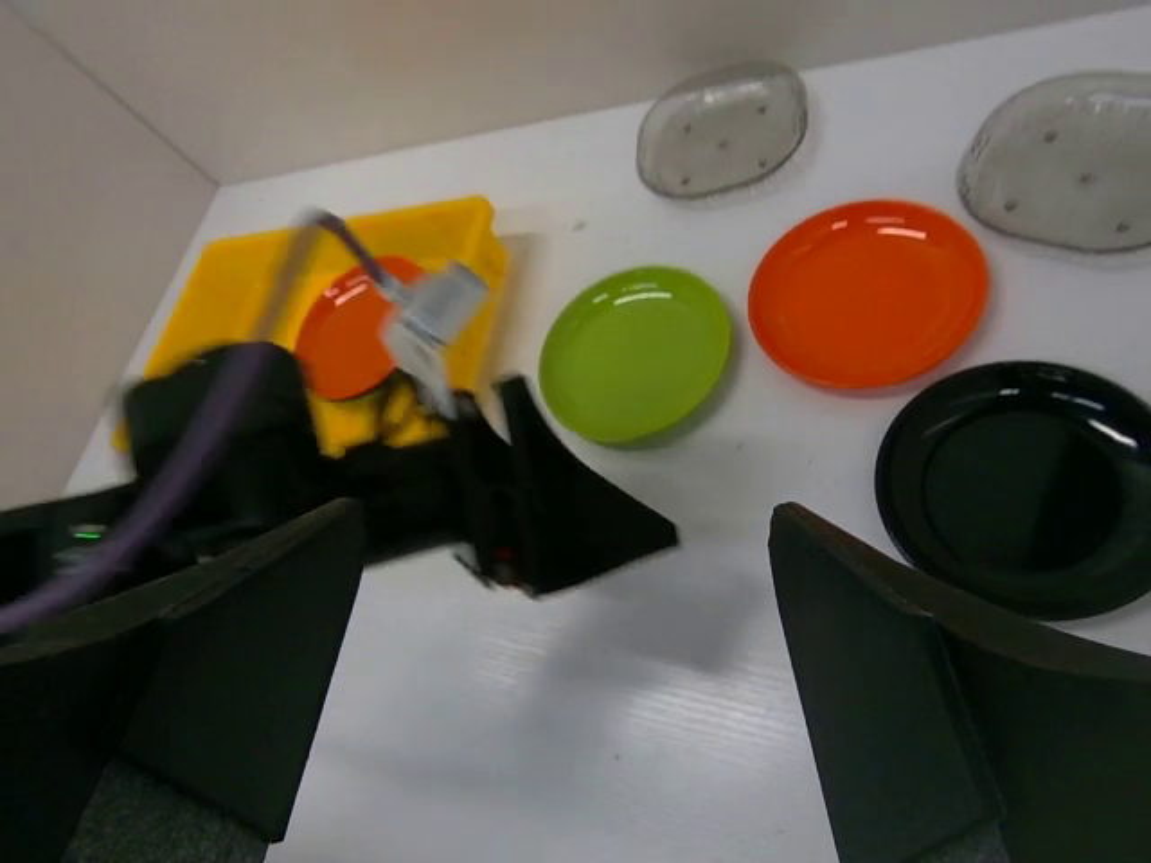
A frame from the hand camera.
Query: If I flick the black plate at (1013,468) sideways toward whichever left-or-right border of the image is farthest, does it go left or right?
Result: left
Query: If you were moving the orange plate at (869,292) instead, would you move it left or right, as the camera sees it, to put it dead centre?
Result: left
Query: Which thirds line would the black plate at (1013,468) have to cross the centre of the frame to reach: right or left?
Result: left
